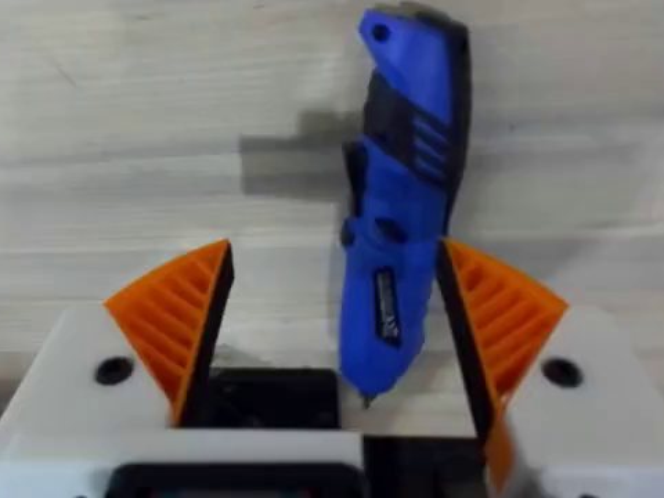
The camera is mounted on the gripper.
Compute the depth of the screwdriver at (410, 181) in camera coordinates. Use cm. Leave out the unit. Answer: 22.4
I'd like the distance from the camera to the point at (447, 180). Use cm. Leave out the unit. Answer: 22.7
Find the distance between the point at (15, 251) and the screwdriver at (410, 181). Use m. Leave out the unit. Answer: 0.241
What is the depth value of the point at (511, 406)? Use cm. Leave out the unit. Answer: 10.0
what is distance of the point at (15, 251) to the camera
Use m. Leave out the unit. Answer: 0.303
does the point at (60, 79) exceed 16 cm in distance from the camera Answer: yes
